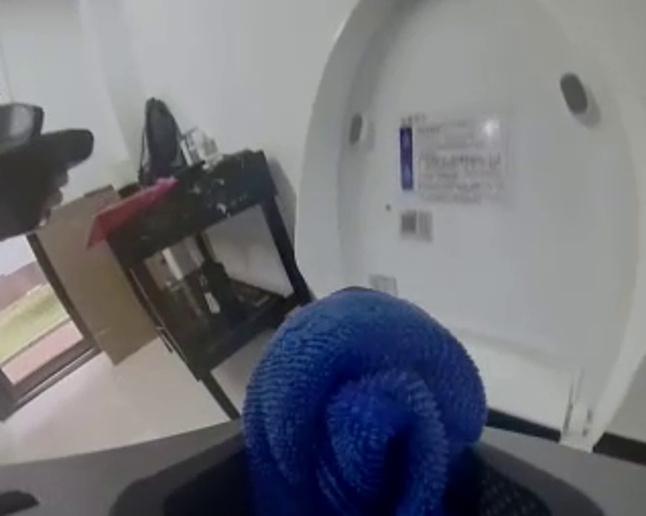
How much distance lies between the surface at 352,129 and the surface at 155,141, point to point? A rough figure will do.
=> 1258 millimetres
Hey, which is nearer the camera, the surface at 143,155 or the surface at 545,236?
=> the surface at 545,236
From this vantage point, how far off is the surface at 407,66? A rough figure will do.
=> 334 millimetres
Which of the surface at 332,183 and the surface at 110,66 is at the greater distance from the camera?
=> the surface at 110,66
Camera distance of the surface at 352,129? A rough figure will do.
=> 416 millimetres
